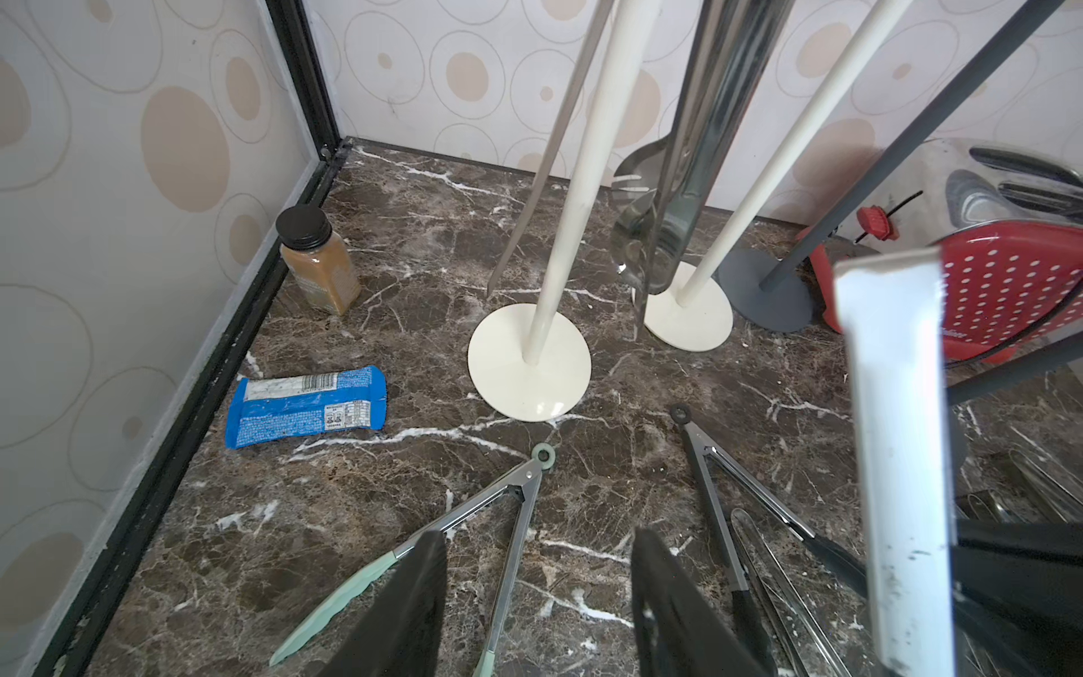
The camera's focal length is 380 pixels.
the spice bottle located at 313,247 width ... 5 cm
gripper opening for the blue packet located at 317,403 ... 5 cm
